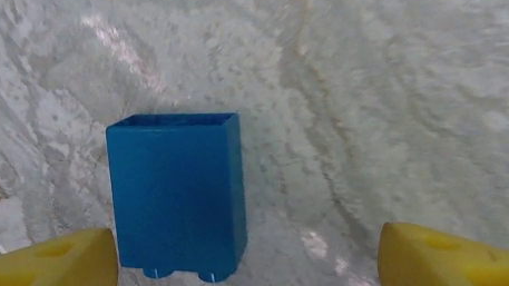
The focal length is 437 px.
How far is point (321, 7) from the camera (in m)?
0.11
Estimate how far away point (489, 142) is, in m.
0.10
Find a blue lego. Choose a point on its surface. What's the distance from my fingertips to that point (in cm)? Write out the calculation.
Where the fingertips would meet: pixel (247, 246), depth ~ 9.3 cm
Blue lego: pixel (177, 194), depth ~ 10.8 cm
Forward = object depth - fingertip depth = 10.8 - 9.3 = 1.5 cm
Right of the fingertips ~ -1.7 cm
Down from the fingertips ~ -0.7 cm
Straight-line distance = sqrt(forward**2 + right**2 + down**2) = sqrt(1.5**2 + (-1.7)**2 + (-0.7)**2) = 2.4 cm
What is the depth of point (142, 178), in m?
0.11
